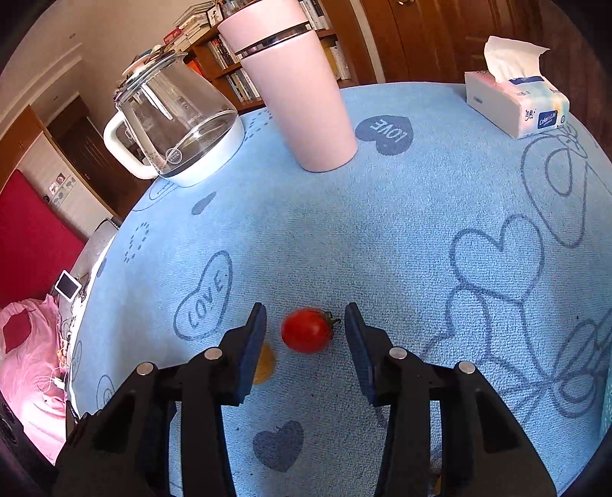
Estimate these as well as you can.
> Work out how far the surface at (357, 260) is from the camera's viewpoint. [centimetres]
14.7 cm
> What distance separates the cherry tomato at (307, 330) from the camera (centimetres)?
11.4 cm
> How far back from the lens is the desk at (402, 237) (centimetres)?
14.2 cm
